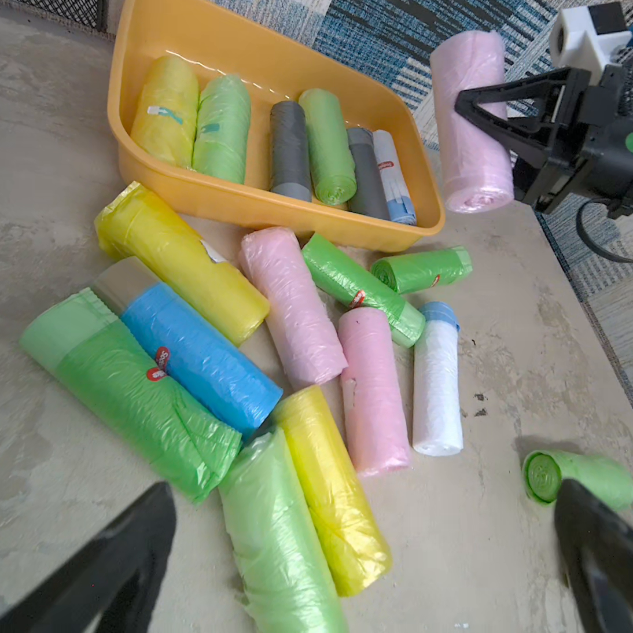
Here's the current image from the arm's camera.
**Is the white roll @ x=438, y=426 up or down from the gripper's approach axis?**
For pointing at the white roll @ x=438, y=426, the required vertical shift in the gripper's frame is down.

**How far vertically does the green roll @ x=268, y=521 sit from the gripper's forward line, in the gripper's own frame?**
Approximately 14.4 centimetres down.

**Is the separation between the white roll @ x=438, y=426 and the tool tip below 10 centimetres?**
no

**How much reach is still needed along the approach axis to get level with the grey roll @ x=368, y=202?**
37.9 centimetres or so.

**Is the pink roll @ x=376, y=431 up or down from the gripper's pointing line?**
To aim directly at the pink roll @ x=376, y=431, the end effector must shift, in its own frame, down.

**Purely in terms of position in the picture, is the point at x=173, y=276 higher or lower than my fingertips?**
In the picture, the point at x=173, y=276 appears higher than the fingertips.

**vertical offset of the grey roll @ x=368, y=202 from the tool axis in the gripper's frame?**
The gripper's vertical error to the grey roll @ x=368, y=202, expressed in its own frame, is 4.6 centimetres down.

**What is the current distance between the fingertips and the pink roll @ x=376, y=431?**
The fingertips are 22.6 centimetres from the pink roll @ x=376, y=431.

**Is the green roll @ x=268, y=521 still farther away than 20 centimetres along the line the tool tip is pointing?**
no

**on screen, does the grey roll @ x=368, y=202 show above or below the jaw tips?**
The grey roll @ x=368, y=202 appears above the jaw tips in the image.

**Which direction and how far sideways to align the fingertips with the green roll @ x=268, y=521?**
Roughly 6.1 centimetres left for the green roll @ x=268, y=521.

